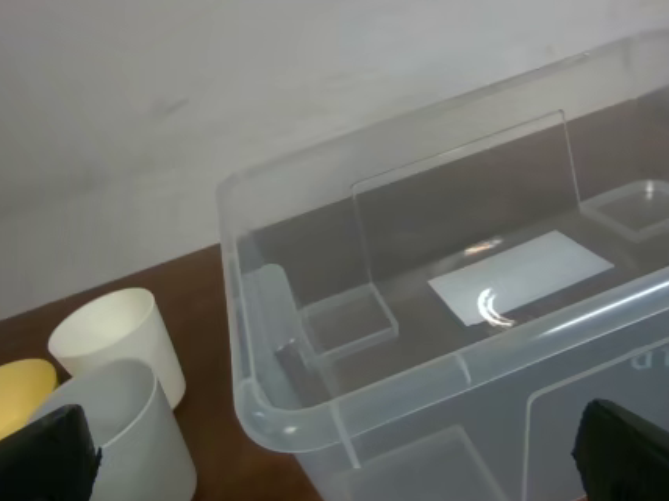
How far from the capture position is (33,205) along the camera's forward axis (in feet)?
1.854

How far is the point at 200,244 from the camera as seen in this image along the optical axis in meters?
0.622

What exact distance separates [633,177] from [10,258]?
66.3cm

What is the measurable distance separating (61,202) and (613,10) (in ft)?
2.257

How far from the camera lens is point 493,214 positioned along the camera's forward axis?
0.442 meters

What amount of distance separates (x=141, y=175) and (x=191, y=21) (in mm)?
175

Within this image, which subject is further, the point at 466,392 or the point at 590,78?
the point at 590,78

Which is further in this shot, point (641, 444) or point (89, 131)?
point (89, 131)

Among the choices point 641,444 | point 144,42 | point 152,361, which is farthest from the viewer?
point 144,42

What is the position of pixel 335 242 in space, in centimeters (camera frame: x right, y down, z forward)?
(0.1, -0.6, 42.2)

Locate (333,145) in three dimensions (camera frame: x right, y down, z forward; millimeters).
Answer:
(-1, -80, 387)

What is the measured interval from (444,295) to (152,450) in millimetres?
239

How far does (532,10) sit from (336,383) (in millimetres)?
497

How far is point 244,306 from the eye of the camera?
22.7 cm

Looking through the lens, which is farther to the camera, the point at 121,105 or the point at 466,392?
the point at 121,105

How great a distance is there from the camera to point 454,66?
1.955 ft

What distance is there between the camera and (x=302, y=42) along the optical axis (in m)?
0.551

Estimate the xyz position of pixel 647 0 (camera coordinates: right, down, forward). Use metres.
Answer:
(0.384, -0.307, 0.611)

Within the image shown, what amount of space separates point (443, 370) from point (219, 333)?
1.087 ft

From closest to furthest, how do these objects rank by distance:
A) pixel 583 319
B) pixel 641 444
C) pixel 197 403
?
1. pixel 641 444
2. pixel 583 319
3. pixel 197 403

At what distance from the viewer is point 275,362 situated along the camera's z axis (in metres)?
0.230

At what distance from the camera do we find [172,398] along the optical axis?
377mm

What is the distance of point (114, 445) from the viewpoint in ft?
0.810
